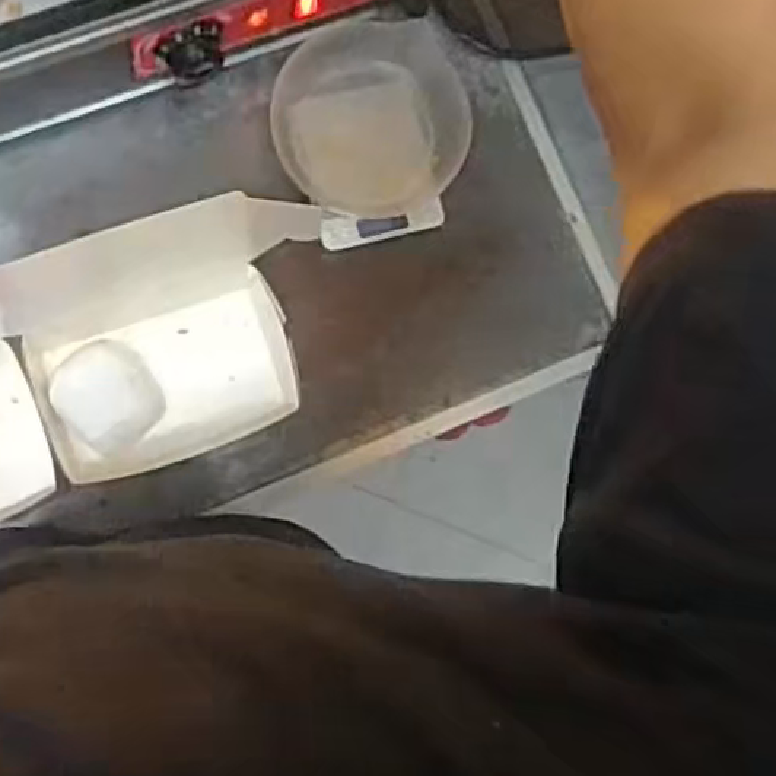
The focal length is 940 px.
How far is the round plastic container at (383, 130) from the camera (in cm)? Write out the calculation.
Edge pixels: (269, 118), (472, 119)
Physical size ≈ 16.5 cm
Apparent size = √((472 − 269)² + (119 − 118)²) = 203 px
Depth = focal length × physical size ÷ apparent size = 940 × 16.5 ÷ 203 = 76.4 cm
